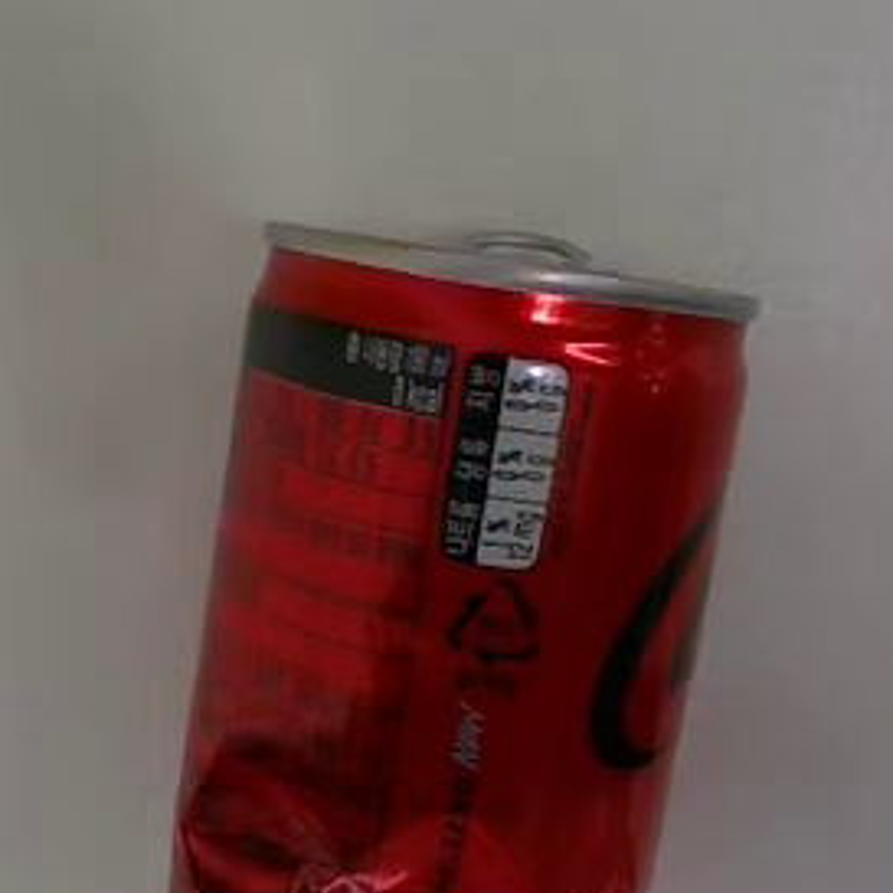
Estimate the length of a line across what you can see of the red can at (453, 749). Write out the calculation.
Actual span: about 5.1 cm
Edges: (191, 709), (669, 783)
Span in the image = sqrt((669 - 191)^2 + (783 - 709)^2) = 484 px
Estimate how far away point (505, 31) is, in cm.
15.8
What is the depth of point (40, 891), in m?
0.178
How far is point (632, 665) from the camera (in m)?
0.123
